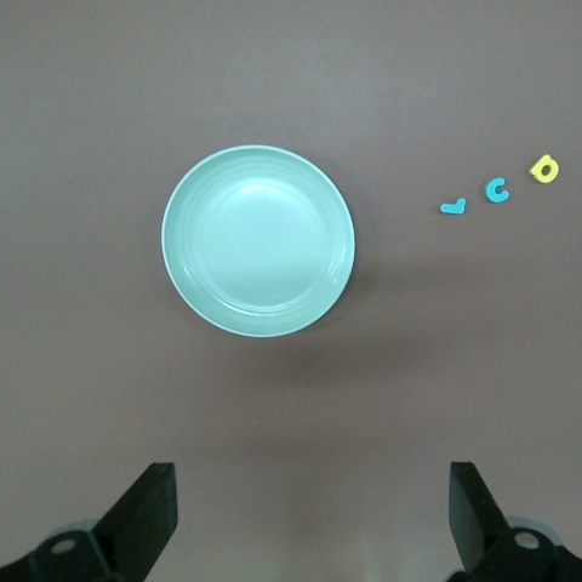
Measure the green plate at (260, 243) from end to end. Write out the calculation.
Physical span: about 19.7 cm
Endpoints: (161, 241), (353, 241)
Apparent span = 353 - 161 = 192 px
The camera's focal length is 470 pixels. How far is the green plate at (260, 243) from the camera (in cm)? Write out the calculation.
Distance = focal length * physical span / apparent span = 470 * 19.7 / 192 = 48.2 cm
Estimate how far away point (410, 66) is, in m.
0.467
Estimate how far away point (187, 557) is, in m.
0.601
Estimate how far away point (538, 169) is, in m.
0.488
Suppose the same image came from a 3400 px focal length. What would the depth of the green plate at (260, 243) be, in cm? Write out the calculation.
Distance = focal length * physical span / apparent span = 3400 * 19.7 / 192 = 348.9 cm
